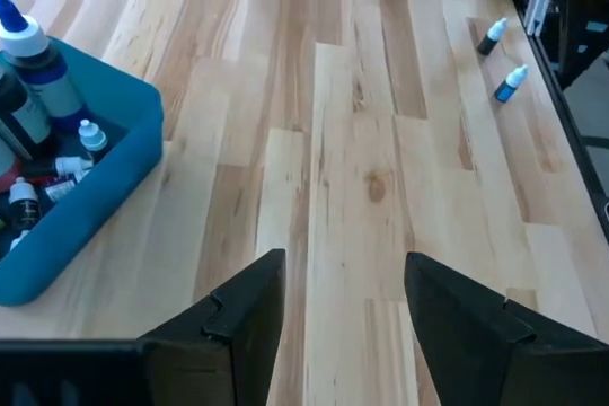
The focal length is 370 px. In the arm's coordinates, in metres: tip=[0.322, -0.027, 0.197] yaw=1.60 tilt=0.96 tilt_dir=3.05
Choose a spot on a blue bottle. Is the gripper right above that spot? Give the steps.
Blue bottle: pixel (35, 58)
Where the gripper would land: (291, 382)
Gap right in the picture ≈ -0.205 m
Gap up in the picture ≈ 0.192 m
Picture right, in the arm's axes = (cos(yaw), sin(yaw)) = (cos(1.60), sin(1.60)) = (-0.029, 1.000)
Picture up, in the arm's axes = (-sin(yaw), cos(yaw)) = (-1.000, -0.029)
Move = gap right × picture right + gap up × picture up = -0.205 × (-0.029, 1.000) + 0.192 × (-1.000, -0.029) = (-0.186, -0.211) m
Goal = tip + move = (0.322, -0.027) + (-0.186, -0.211) = (0.136, -0.238) m
Distance to move = √((-0.186)² + (-0.211)²) = 0.281 m
Lined up (within 0.02 m)? 0.281 ≥ 0.02, so no
